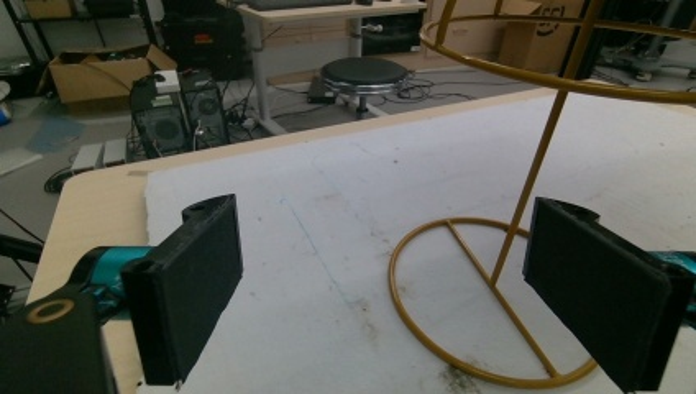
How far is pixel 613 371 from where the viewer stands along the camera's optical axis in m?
0.07

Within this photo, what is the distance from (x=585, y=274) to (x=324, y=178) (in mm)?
329

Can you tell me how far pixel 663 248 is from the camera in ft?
1.02

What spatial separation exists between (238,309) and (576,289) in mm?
220

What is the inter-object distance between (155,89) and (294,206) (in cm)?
138.6

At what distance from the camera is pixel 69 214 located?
0.36m

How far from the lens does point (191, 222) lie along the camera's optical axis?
79 mm

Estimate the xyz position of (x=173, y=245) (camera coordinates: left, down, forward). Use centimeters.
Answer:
(3.4, 1.0, 6.9)

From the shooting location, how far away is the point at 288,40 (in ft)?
6.66

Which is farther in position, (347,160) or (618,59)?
(618,59)

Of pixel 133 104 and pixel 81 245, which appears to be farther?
pixel 133 104

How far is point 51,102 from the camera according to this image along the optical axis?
236.7 centimetres

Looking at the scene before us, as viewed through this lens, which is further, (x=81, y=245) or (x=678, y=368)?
(x=81, y=245)

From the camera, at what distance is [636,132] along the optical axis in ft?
1.70

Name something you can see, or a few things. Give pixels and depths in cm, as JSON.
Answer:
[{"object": "stand", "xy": [493, 302], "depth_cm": 25.6}]

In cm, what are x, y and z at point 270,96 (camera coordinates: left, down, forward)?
(51.3, -67.2, 238.9)

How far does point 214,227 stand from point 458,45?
3.28 meters

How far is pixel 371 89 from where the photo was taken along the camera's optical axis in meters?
1.17
